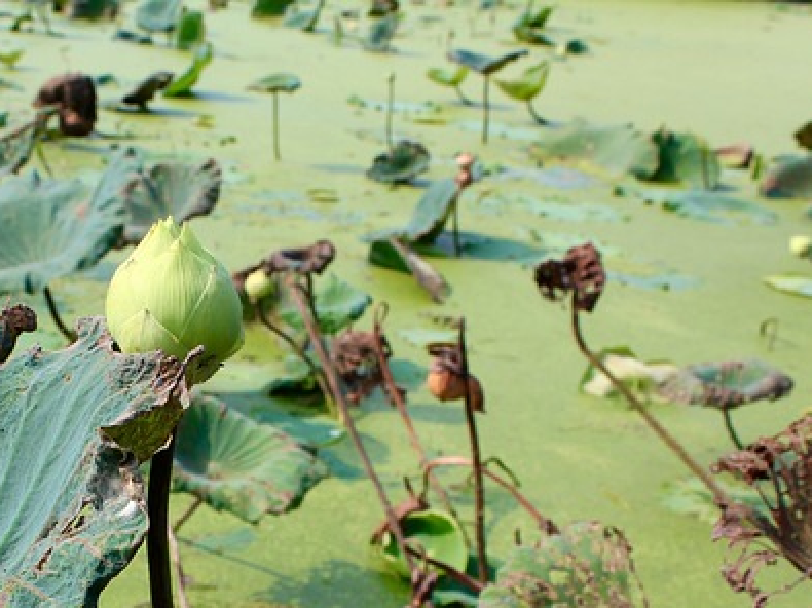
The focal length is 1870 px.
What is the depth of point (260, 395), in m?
2.744
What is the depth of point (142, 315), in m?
1.246
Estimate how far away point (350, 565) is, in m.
2.279
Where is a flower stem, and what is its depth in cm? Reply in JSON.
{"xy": [473, 459], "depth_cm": 217.9}
